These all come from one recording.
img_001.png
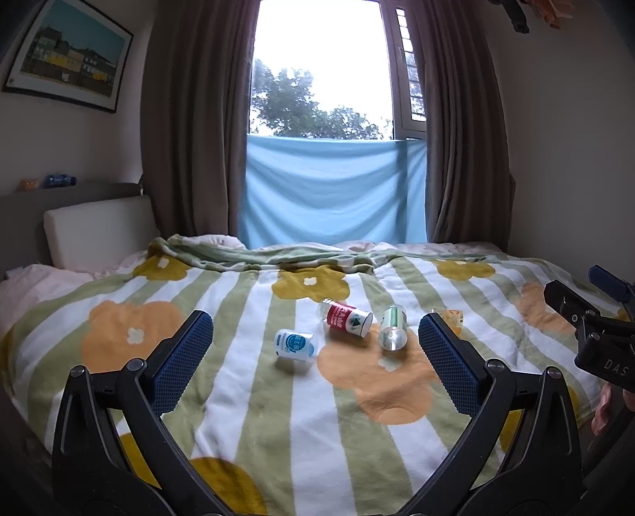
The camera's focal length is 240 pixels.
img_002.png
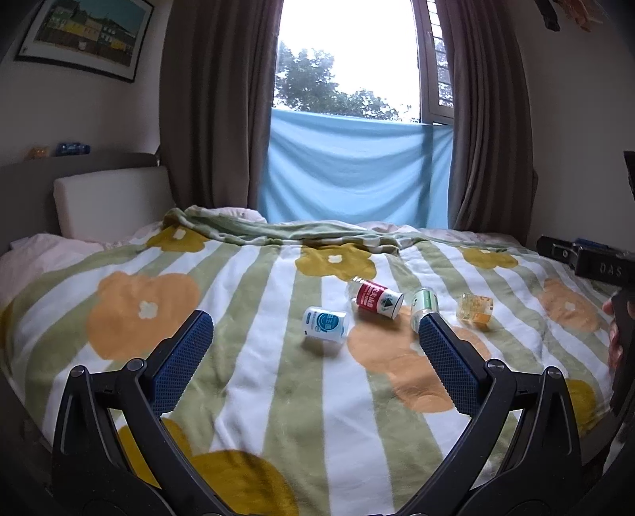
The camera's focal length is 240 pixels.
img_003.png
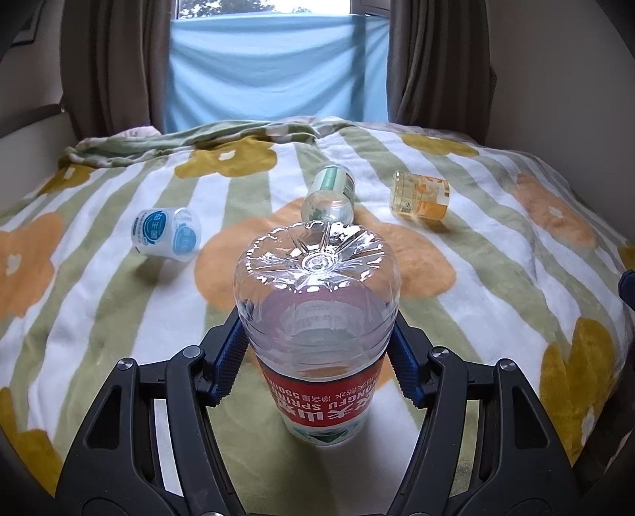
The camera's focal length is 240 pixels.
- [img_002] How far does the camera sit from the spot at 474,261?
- Somewhere near 68.4 cm.
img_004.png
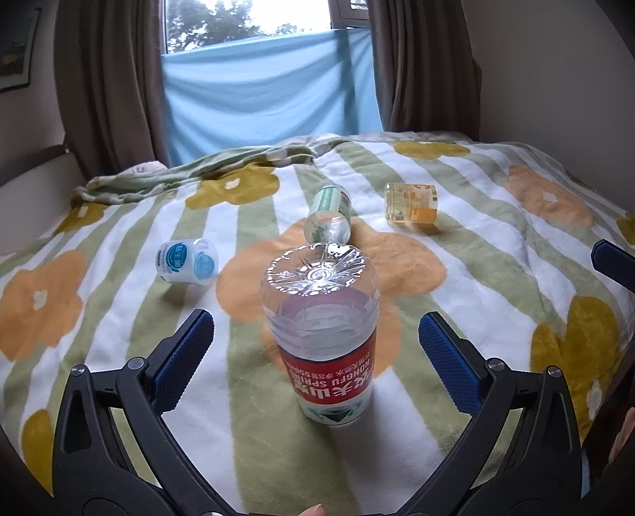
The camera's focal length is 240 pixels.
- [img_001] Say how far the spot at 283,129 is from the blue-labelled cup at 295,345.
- Roughly 116.8 cm.
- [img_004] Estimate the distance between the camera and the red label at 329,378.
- 11.3 cm, roughly.
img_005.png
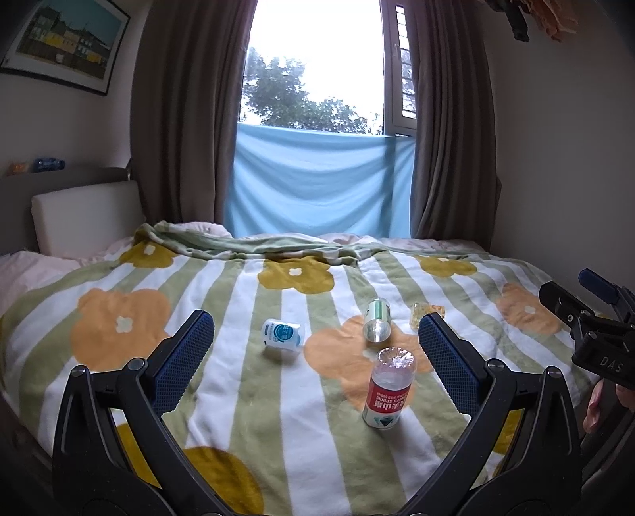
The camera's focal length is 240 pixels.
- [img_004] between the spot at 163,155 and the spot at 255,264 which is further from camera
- The spot at 163,155 is farther.
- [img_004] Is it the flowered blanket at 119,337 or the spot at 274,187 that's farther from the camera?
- The more distant is the spot at 274,187.
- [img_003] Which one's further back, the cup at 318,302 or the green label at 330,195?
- The green label is the more distant one.
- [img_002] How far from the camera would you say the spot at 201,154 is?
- 102.9 cm from the camera.
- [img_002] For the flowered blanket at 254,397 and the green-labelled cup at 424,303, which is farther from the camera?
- The green-labelled cup is farther.
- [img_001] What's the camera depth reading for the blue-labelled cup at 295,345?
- Looks like 42.1 cm.
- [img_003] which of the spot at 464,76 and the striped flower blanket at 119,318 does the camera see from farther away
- the spot at 464,76
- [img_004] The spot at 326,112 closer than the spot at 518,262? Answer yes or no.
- No
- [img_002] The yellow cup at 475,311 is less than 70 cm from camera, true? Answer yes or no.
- Yes
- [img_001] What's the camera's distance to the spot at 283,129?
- Maybe 124.4 cm.
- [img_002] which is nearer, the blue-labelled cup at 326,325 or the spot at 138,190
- The blue-labelled cup at 326,325 is nearer.
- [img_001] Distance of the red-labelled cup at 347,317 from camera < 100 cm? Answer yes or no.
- Yes
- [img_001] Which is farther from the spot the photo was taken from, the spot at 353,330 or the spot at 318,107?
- Looks like the spot at 318,107.
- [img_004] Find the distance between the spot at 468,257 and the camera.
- Maybe 27.0 cm.
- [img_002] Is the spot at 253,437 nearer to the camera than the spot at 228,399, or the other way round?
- The closer one is the spot at 253,437.
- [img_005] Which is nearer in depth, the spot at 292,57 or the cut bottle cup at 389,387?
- It's the cut bottle cup at 389,387.
